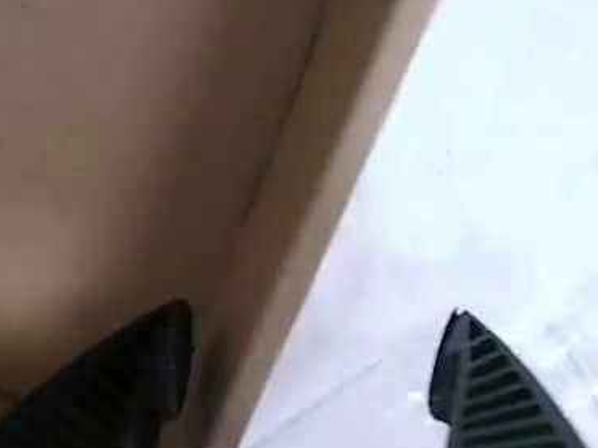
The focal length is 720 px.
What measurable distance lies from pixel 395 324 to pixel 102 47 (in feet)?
0.275

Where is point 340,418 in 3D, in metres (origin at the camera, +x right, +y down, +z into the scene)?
(0.010, 0.045, 0.167)

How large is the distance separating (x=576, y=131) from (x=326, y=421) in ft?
0.268

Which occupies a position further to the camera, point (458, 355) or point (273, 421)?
point (273, 421)

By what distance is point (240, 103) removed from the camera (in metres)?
0.145

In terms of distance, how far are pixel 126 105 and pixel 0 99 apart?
0.024 meters

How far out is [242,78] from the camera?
0.143 metres

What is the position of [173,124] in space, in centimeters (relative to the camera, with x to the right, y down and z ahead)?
(-2.5, -2.0, 14.5)

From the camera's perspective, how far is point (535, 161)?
151 millimetres

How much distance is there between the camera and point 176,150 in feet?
0.481

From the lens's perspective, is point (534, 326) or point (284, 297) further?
point (534, 326)

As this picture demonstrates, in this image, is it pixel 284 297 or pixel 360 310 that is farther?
pixel 360 310

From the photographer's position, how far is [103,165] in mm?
146

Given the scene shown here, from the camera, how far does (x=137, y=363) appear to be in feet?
0.379

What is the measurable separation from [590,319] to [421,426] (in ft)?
0.144

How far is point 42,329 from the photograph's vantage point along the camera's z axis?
0.513ft

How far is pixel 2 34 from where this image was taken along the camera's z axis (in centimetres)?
13.6

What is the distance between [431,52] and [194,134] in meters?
0.049

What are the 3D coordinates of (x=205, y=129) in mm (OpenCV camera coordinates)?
(-19, -19, 146)

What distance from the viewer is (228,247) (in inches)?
6.06

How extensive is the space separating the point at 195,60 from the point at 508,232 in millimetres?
73
